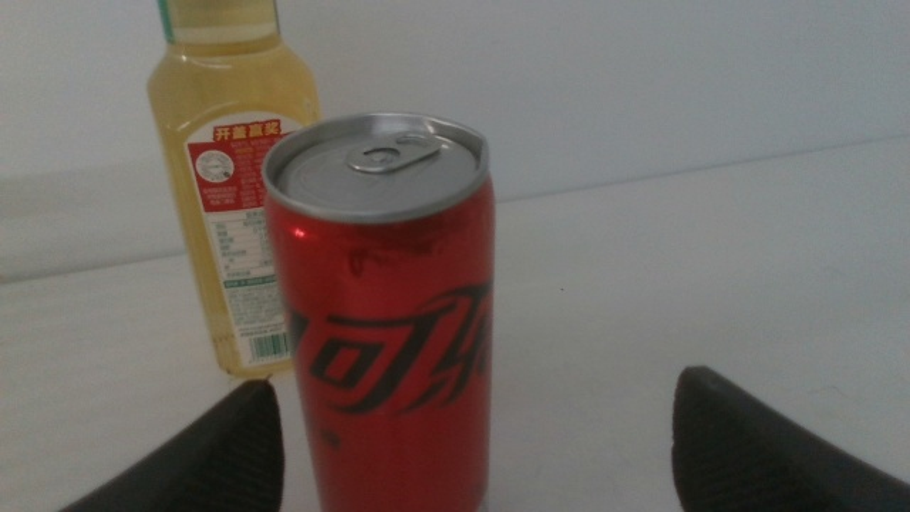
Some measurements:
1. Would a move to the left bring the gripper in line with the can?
yes
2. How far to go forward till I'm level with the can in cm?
3.4 cm
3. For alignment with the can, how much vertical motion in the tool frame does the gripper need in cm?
up by 0.6 cm
